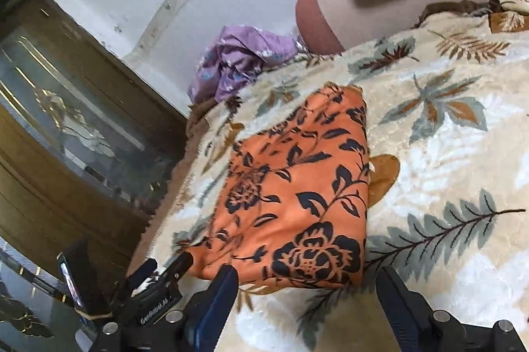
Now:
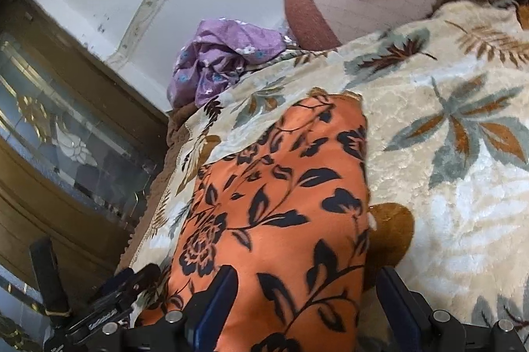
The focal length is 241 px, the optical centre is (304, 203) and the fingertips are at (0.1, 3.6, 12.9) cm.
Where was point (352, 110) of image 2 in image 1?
[355, 96]
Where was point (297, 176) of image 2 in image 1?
[320, 134]
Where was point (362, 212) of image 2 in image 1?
[364, 153]
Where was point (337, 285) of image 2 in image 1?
[352, 188]
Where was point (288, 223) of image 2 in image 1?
[317, 159]
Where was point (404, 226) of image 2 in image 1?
[393, 166]
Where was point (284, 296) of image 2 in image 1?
[317, 200]
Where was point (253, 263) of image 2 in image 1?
[292, 188]
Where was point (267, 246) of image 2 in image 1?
[302, 176]
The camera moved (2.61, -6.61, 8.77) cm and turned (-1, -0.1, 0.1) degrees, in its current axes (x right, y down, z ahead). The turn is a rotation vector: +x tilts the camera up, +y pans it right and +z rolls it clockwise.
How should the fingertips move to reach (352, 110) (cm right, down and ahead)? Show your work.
In image 1: (355, 96)
Lens distortion: too large to triangulate
Depth by eye ≈ 22.2 cm
Right of the camera ≈ 4.7 cm
Down from the camera ≈ -9.2 cm
Offset = (right, down, depth) − fingertips = (4.7, -9.2, 22.2) − (0.1, 3.6, 12.9) = (4.6, -12.8, 9.3) cm
Would closing now pinch that exact spot? no
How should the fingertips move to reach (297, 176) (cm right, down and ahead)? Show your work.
In image 1: (320, 134)
Lens distortion: small
Without the rotation = (320, 134) rotated by (1, 0.1, -0.1) degrees = (320, 129)
Parallax in y = 129 − 176 = -47 px
Pixels from centre = 129 − 203 = -74 px
Depth = (focal length × move down − pixels from centre × move ahead) / parallax = (241 × (-6.61) − (-74) × 8.77) / (-47) = (-1593.01 − (-648.98)) / (-47) = -944.03 / (-47) = 20.1 cm
Right of the camera = (x − centre x) × depth / focal length = (297 − 304) × 20.1 / 241 = -0.6 cm
Down from the camera = (y − centre y) × depth / focal length = (176 − 203) × 20.1 / 241 = -2.3 cm
Offset = (right, down, depth) − fingertips = (-0.6, -2.3, 20.1) − (0.1, 3.6, 12.9) = (-0.7, -5.9, 7.2) cm
Would closing now pinch that exact spot? no
